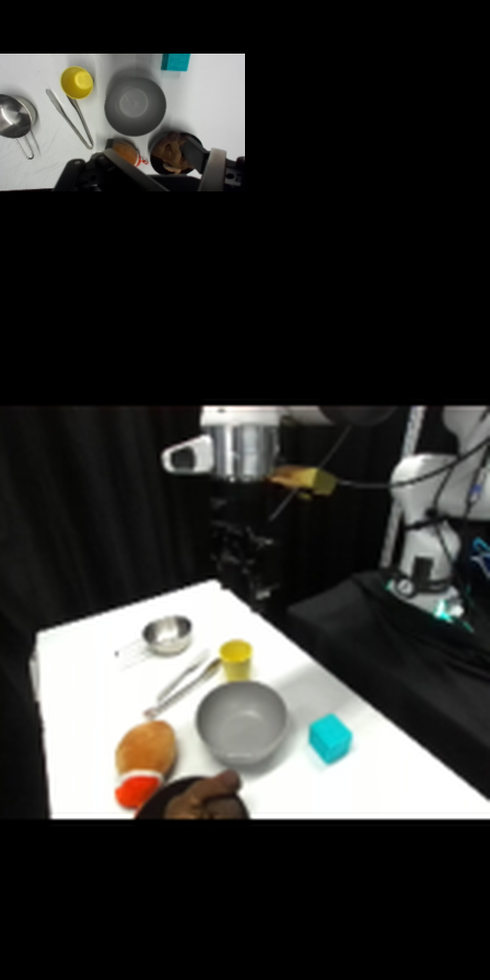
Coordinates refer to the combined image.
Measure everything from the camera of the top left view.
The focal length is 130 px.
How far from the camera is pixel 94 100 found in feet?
1.369

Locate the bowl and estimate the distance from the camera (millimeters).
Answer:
(135,105), 422 millimeters

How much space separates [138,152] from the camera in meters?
0.493

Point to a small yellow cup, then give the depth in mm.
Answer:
(77, 82), 394 mm

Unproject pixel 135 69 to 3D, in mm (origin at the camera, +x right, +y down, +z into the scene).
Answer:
(36, -162, 390)

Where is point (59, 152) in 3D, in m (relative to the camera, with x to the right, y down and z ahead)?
(-0.230, 0.104, 0.481)

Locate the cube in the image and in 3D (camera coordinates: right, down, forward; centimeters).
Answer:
(175, 61), at (13.5, -16.1, 33.9)

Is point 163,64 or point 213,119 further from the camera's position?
point 213,119

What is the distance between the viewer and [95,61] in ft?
1.241

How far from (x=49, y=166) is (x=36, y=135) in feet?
0.442

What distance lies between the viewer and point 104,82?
1.312 feet

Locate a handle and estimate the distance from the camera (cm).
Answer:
(25, 148), 46.9 cm

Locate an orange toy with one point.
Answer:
[127,152]

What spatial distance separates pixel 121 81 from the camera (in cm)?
35.4

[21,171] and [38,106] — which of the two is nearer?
[38,106]

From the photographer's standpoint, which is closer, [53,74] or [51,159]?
[53,74]

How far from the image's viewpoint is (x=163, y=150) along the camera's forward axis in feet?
1.426

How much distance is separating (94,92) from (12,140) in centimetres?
33.4

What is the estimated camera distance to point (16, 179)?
1.691 ft

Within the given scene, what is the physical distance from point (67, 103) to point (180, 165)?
419 millimetres

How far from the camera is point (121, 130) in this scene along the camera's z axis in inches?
16.24

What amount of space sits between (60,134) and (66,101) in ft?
0.389
